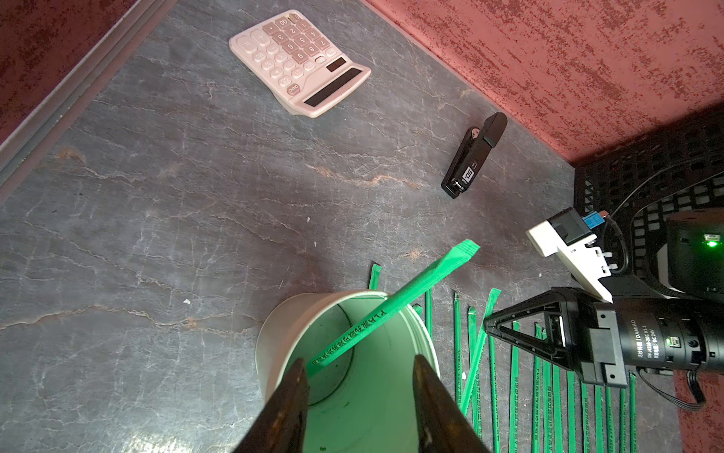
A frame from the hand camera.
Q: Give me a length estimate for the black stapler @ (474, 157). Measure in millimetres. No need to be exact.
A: 151
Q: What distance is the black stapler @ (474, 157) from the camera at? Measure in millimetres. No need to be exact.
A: 392
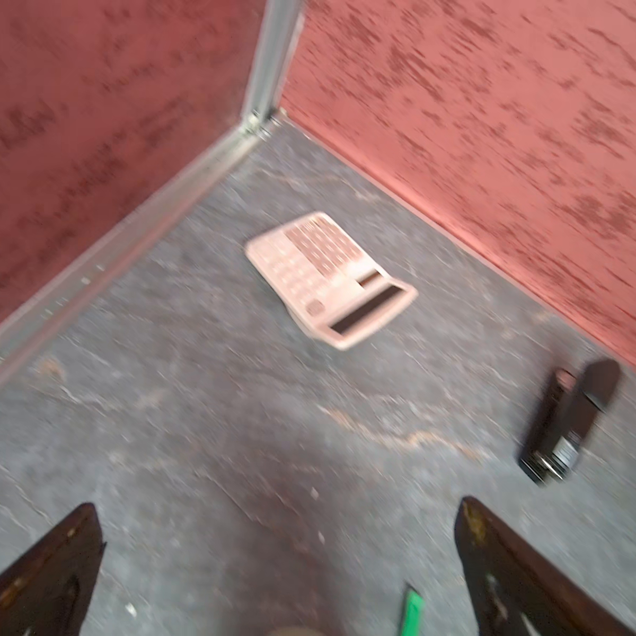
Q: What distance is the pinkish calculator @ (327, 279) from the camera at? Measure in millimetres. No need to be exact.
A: 359
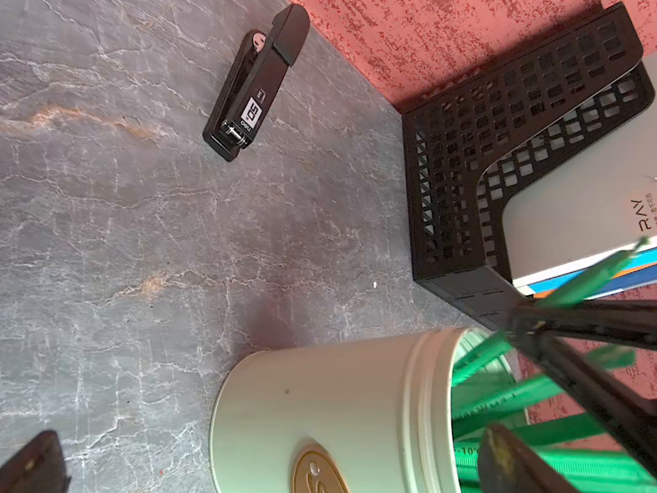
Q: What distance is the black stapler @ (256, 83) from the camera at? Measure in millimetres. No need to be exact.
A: 332
